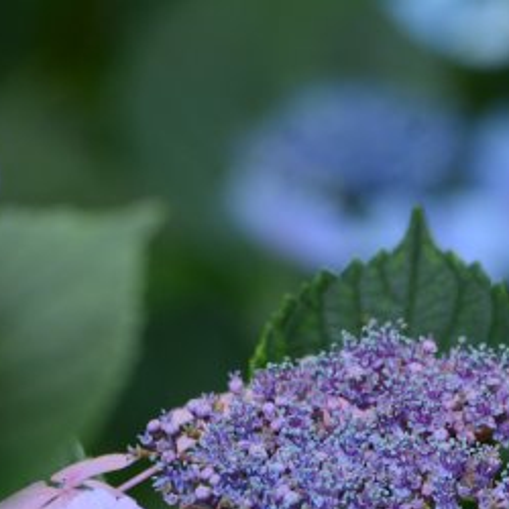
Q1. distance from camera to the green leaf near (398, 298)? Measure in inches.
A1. ~22.2 in.

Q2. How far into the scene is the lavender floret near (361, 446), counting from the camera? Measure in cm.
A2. ~49.2 cm.

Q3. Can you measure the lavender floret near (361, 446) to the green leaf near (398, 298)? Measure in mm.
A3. ~78 mm.

